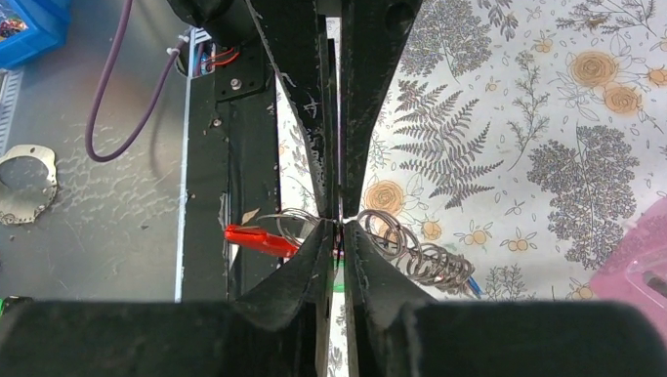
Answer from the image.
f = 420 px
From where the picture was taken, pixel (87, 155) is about 23.3 inches away.
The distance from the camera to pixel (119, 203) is 21.4 inches.
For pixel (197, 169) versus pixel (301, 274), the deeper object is pixel (197, 169).
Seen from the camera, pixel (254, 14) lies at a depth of 4.1 inches.
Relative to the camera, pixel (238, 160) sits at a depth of 19.8 inches.
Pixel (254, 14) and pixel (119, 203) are 20.1 inches apart.
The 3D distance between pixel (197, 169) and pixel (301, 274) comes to 17.9 inches.
